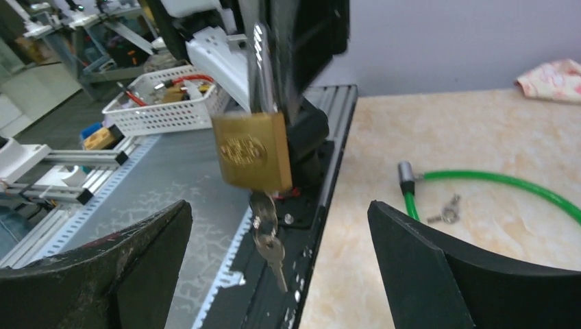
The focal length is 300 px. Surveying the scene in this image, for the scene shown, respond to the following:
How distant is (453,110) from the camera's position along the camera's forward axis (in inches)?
21.96

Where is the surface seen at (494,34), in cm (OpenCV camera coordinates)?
(38.0, -24.6, 54.6)

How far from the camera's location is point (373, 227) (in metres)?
0.14

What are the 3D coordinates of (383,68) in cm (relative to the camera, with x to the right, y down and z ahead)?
(20.6, -21.8, 65.6)

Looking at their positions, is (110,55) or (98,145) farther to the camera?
(110,55)

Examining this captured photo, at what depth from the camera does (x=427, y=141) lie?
0.52m

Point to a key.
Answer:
(268,241)

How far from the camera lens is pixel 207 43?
43.7 cm

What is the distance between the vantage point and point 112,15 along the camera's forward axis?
2.50 meters

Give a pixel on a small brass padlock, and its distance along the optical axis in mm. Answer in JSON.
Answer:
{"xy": [251, 151], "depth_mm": 120}

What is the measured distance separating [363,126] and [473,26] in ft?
0.89

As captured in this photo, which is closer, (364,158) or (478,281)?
(478,281)

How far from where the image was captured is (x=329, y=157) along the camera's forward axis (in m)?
0.54

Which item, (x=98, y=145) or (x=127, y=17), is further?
(x=127, y=17)

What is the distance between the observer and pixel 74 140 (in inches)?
104.05

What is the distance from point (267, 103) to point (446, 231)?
0.36 metres

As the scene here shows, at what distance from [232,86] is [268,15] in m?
0.30

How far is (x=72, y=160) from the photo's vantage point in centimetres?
74.7

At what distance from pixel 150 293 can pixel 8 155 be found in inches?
35.48
